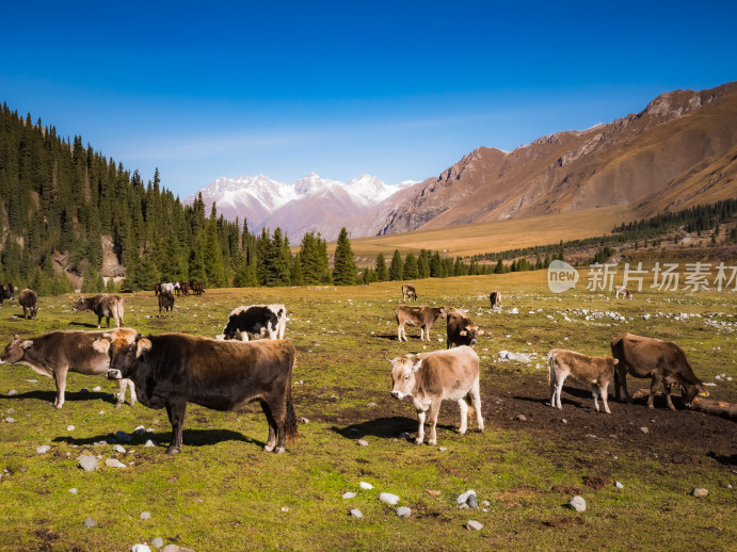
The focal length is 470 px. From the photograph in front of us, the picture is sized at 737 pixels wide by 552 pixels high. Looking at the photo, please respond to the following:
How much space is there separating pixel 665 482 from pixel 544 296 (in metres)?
49.1

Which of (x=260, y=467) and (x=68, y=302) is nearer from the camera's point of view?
(x=260, y=467)

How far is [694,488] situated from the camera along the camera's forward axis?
32.6 ft

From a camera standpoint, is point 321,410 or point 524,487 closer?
point 524,487

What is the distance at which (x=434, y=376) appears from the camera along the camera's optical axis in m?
12.5

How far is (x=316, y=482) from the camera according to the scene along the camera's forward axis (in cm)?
914

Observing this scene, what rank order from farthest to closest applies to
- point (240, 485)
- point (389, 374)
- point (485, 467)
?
1. point (389, 374)
2. point (485, 467)
3. point (240, 485)

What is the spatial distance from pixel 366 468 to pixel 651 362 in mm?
12734

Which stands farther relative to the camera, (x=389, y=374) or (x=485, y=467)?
(x=389, y=374)

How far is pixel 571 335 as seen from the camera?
1247 inches

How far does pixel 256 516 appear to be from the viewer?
7.61 metres

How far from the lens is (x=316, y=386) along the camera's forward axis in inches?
686

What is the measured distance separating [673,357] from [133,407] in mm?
18358

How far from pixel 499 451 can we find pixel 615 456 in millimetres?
2875

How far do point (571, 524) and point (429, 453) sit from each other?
3.78 m

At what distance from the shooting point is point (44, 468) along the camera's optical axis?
8318 mm

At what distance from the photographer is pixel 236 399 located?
407 inches

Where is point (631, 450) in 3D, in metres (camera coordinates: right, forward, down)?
(6.79, 12.26, 4.51)

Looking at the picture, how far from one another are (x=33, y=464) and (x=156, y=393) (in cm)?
242

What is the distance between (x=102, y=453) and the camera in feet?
30.6

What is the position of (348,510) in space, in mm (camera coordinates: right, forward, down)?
(-356, 8124, 4087)

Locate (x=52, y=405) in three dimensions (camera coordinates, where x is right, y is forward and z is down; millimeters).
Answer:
(-8963, 13080, 3685)

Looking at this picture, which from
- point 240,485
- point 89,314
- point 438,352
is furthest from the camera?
point 89,314
